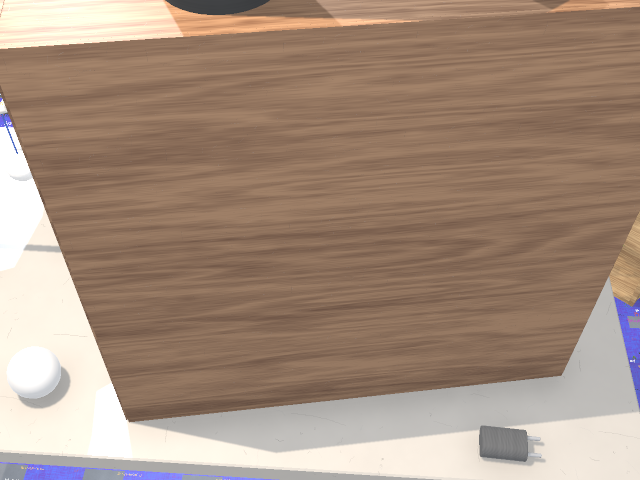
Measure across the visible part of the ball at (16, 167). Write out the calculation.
Real size ~ 3.1 cm
Opposite edges: (11, 152), (21, 180)
Apparent size = sqrt((21 - 11)**2 + (180 - 152)**2) = 30 px
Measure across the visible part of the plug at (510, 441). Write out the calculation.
Real size ~ 3.1 cm
Opposite edges: (508, 459), (512, 429)
Apparent size = sqrt((512 - 508)**2 + (459 - 429)**2) = 30 px
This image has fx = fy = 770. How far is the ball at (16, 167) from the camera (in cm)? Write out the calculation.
Distance = focal length * real size / apparent size = 770 * 3.1 / 30 = 79.6 cm
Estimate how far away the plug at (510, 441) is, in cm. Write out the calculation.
Distance = focal length * real size / apparent size = 770 * 3.1 / 30 = 79.6 cm
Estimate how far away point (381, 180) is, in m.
0.610
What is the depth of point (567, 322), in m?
0.805
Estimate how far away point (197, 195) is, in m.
0.597
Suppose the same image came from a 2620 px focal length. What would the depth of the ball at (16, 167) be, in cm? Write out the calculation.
Distance = focal length * real size / apparent size = 2620 * 3.1 / 30 = 270.7 cm
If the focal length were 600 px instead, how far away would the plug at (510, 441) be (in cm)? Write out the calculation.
Distance = focal length * real size / apparent size = 600 * 3.1 / 30 = 62.0 cm
